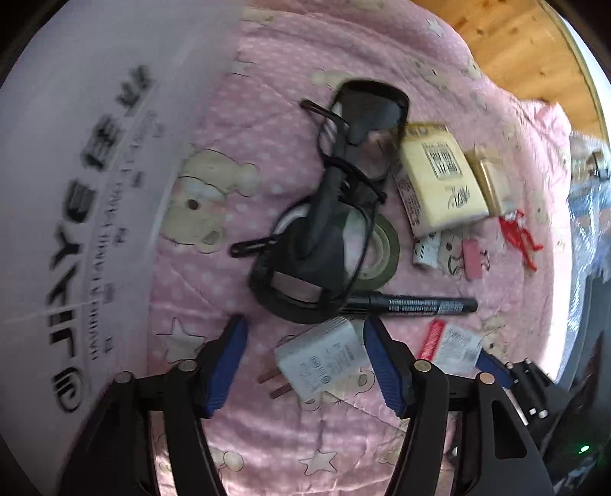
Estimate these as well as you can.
Measured in 3D, the distance from the point at (292, 213) to the point at (359, 360) is 0.088 metres.
Measured in 3D, the distance from the point at (338, 58) to the point at (482, 166) is 0.139 metres.
Measured in 3D, the distance from the point at (371, 439) to the point at (156, 254) is 0.193 metres.
The distance between the lens and the point at (482, 166) is 0.119 metres.
From the look of it, the point at (359, 360) is 0.115 metres from the camera.
Between the point at (338, 58) and the point at (156, 254), the more distant from the lens is the point at (338, 58).
